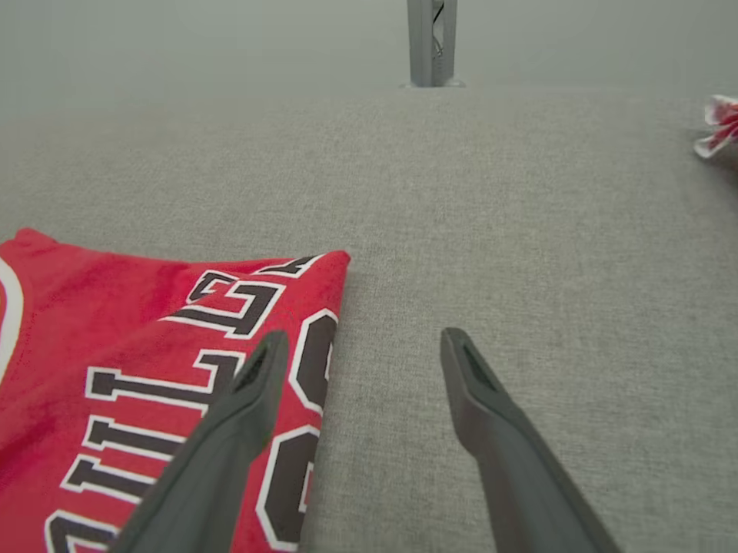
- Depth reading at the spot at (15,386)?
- About 15.1 cm
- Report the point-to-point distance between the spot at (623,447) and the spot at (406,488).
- About 8.0 cm
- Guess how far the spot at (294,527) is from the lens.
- About 11.9 cm
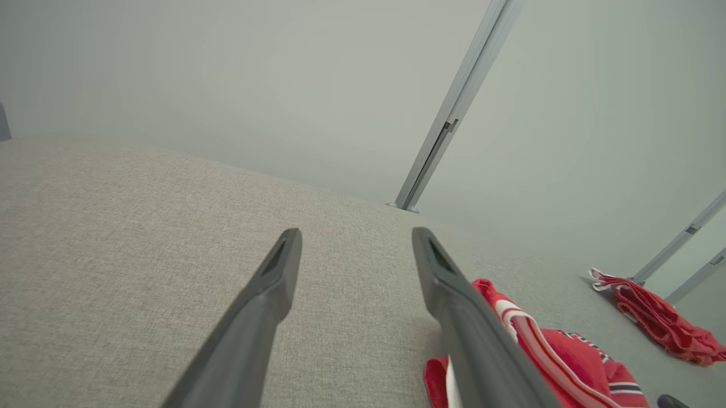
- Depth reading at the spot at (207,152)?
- About 63.5 cm
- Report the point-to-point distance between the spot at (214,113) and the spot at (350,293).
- About 52.9 cm
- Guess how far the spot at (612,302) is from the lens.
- About 43.9 cm
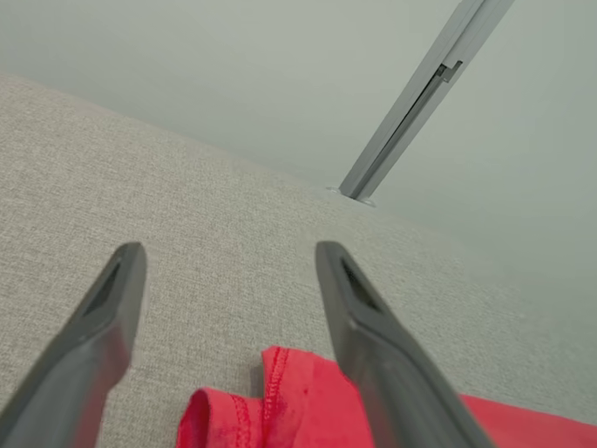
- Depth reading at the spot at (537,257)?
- About 87.8 cm
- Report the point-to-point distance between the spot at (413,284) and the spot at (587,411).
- About 14.0 cm
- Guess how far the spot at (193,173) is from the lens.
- About 33.4 cm
